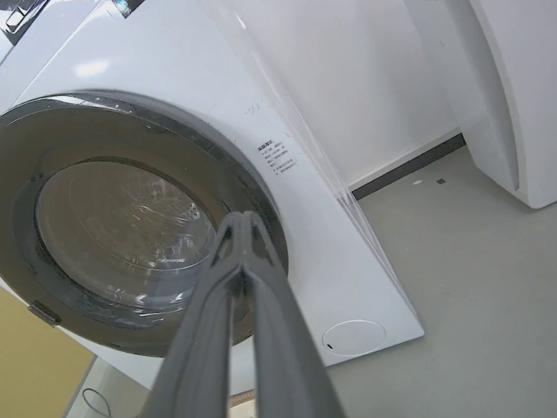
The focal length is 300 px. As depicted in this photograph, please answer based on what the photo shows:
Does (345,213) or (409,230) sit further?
(409,230)

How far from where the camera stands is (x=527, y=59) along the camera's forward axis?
478 mm

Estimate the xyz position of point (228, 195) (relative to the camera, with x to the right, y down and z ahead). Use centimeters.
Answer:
(-6.2, -1.7, 35.9)

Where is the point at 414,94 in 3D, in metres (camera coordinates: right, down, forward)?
(0.362, -0.308, 0.839)

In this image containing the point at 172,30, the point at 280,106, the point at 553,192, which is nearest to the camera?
the point at 172,30

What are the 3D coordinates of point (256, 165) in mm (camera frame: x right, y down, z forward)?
(-29, -57, 378)

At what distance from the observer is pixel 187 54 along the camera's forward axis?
1.006ft

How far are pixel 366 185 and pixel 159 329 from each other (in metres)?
0.73

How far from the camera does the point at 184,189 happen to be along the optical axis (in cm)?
36.7

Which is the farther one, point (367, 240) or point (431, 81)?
point (431, 81)

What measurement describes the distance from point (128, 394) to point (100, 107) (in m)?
1.02

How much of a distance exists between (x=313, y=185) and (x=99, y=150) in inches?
10.93

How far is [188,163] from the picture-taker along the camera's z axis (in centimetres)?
33.9

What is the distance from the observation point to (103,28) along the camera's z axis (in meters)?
0.29

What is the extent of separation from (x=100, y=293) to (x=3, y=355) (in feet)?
2.39

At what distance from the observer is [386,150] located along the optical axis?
92.2 cm

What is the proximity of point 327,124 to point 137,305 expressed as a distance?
680 millimetres

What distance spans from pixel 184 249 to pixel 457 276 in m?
0.55

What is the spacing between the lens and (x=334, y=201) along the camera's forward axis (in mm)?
415

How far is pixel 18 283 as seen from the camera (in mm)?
449

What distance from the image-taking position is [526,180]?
61.3 cm

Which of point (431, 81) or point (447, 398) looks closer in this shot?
point (447, 398)

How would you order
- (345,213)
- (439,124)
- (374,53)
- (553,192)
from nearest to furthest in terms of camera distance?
(345,213) < (553,192) < (374,53) < (439,124)
